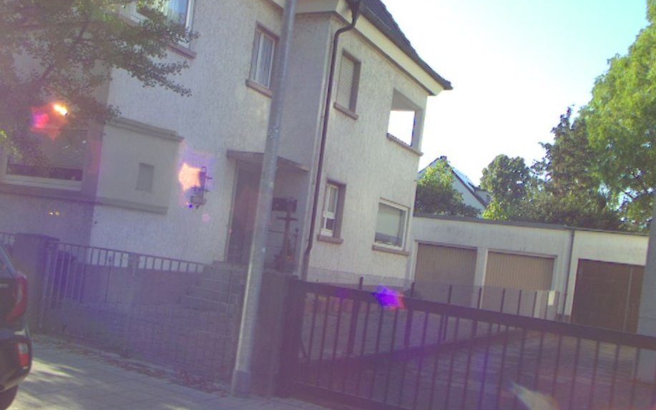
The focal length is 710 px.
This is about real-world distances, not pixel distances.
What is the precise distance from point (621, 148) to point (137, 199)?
114 feet

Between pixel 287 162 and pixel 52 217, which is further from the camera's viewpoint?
pixel 287 162

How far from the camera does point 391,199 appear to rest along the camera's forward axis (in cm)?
2130

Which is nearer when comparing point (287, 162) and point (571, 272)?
point (287, 162)

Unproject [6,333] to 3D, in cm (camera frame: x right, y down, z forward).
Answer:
(-214, 82, 447)

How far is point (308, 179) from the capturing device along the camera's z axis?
16.6 meters

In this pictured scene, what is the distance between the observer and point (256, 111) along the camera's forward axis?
1648cm

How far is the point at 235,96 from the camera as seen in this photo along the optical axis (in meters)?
15.6

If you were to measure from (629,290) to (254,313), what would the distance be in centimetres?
1951

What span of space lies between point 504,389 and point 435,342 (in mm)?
2914

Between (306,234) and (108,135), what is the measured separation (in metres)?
5.90

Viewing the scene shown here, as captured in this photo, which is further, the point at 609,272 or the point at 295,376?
the point at 609,272

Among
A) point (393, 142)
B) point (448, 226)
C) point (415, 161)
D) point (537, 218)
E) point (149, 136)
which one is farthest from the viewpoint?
point (537, 218)

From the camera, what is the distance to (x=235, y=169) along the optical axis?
1585cm

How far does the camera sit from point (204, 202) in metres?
14.8

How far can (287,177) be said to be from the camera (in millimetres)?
16809

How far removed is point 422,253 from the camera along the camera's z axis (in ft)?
87.1

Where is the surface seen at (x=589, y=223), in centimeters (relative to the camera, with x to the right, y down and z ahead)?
(1011, 75, 2890)

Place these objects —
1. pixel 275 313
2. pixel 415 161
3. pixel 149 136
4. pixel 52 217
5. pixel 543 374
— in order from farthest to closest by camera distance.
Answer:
1. pixel 415 161
2. pixel 149 136
3. pixel 52 217
4. pixel 543 374
5. pixel 275 313

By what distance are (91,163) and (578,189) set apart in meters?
25.2

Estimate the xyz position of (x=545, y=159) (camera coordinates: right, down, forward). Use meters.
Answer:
(9.24, -1.84, 31.75)

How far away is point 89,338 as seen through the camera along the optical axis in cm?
805

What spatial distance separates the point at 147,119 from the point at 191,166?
5.42ft
